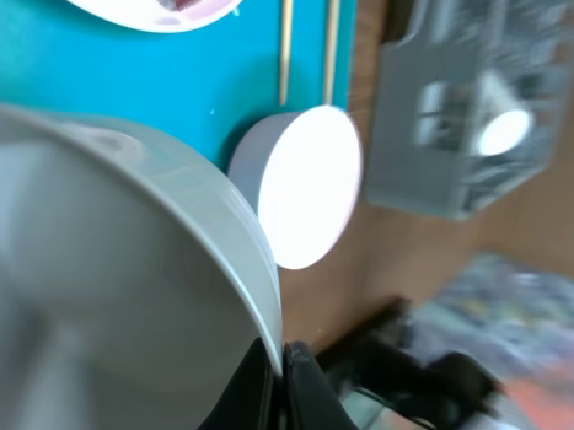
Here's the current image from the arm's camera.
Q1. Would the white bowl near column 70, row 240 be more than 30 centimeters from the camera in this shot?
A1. no

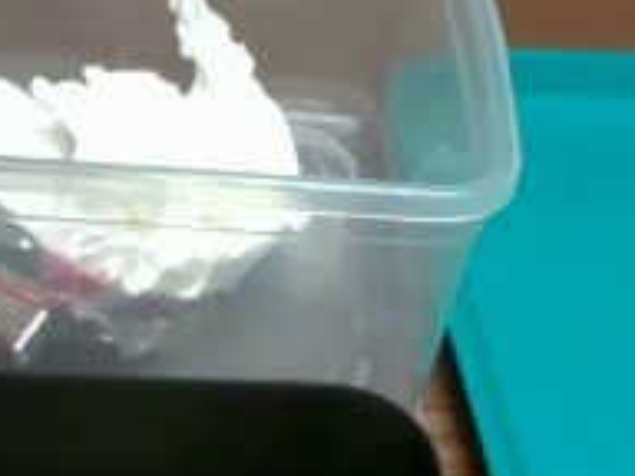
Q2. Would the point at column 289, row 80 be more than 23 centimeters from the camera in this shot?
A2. yes

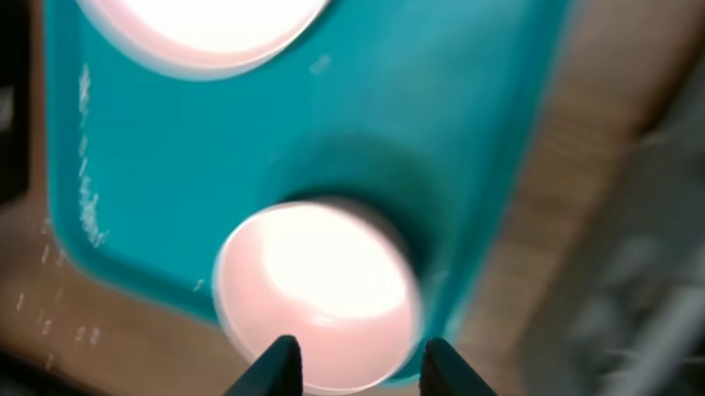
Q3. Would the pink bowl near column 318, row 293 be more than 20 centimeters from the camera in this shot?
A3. yes

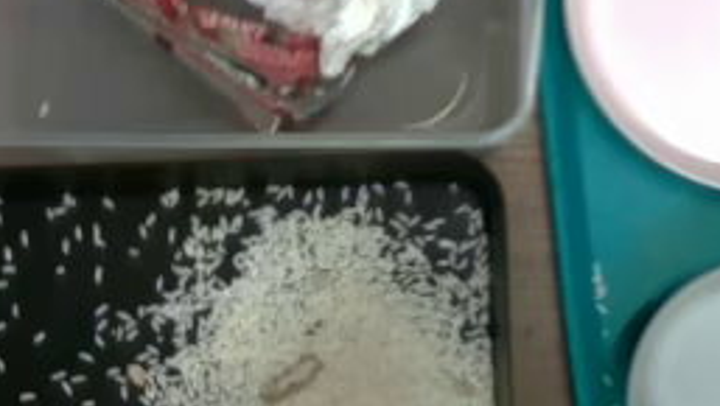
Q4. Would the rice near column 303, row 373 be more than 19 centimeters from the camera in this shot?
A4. yes

